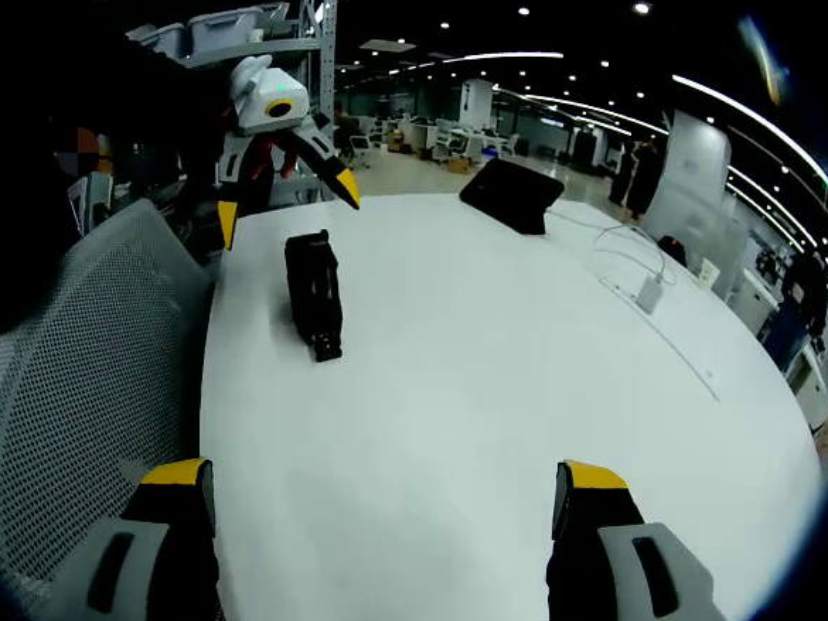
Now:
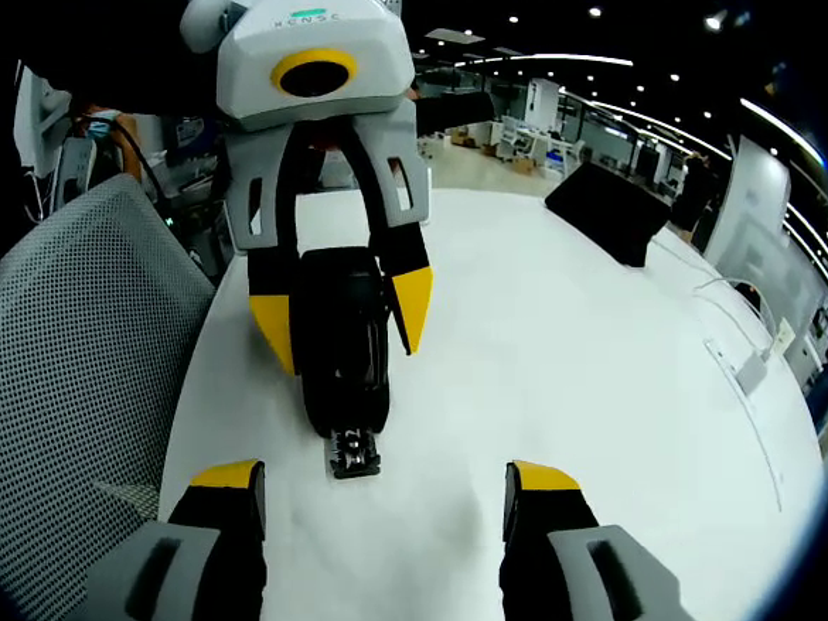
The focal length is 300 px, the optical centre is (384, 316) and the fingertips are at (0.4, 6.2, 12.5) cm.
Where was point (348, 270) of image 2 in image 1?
[309, 242]
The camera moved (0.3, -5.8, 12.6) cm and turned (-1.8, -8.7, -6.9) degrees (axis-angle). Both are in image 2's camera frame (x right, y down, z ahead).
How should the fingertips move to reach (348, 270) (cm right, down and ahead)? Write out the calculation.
Same point in image 1: (309, 242)
Lens distortion: too large to triangulate
Estimated depth ≈ 13.6 cm
Right of the camera = (x − centre x) × depth ÷ focal length = (348 − 384) × 13.6 ÷ 300 = -1.6 cm
Down from the camera = (y − centre y) × depth ÷ focal length = (270 − 316) × 13.6 ÷ 300 = -2.1 cm
Offset = (right, down, depth) − fingertips = (-1.6, -2.1, 13.6) − (0.4, 6.2, 12.5) = (-2.0, -8.3, 1.1) cm
Between the fingers? no
